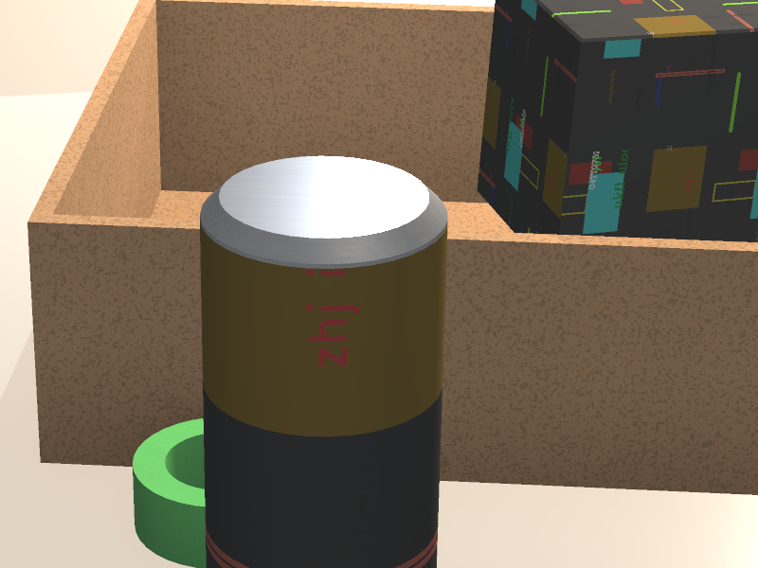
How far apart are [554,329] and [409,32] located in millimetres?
201

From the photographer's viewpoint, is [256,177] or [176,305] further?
[176,305]

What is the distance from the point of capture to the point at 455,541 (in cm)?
61.1

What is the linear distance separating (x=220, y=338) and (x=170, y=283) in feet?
0.46

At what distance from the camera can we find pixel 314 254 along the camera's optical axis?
461 millimetres

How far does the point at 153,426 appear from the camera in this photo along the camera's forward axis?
0.64 metres

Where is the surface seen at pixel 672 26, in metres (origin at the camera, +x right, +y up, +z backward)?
(0.084, 0.074, -0.645)

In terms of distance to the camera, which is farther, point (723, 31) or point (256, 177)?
point (723, 31)

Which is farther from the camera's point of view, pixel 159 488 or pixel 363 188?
pixel 159 488

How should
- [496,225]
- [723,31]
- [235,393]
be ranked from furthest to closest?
[496,225]
[723,31]
[235,393]

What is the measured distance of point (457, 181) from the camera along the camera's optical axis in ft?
2.66

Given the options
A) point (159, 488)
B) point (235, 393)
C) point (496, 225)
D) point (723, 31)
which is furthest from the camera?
point (496, 225)

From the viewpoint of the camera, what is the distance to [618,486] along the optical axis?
63.7 cm

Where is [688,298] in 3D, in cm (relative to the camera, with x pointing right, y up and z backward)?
(8.4, -0.4, -61.1)

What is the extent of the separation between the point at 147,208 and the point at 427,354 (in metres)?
0.32

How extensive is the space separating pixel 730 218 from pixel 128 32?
0.707 ft

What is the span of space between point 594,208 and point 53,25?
0.41 meters

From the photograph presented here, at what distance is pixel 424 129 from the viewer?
803 millimetres

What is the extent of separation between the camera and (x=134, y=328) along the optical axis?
625 mm

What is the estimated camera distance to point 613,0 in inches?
26.01

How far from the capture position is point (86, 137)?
2.198ft

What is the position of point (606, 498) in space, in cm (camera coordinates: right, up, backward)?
(6.4, -6.0, -63.3)
